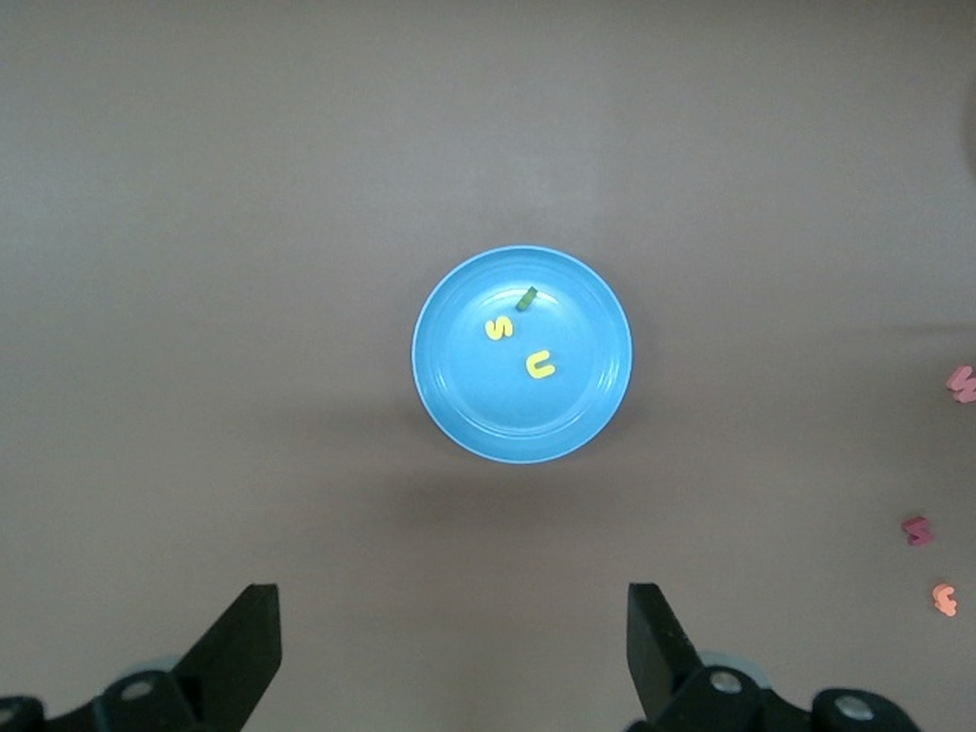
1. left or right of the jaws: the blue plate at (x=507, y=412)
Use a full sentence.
To reach the blue plate at (x=507, y=412), the hand has to go right.
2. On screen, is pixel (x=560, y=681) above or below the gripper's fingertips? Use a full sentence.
Pixel (x=560, y=681) appears below the gripper's fingertips in the frame.
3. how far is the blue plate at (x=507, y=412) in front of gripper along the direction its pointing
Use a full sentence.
To be level with the blue plate at (x=507, y=412), the gripper must still advance 39.2 cm.
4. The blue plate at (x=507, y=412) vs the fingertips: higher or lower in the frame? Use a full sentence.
The blue plate at (x=507, y=412) is higher in the frame.
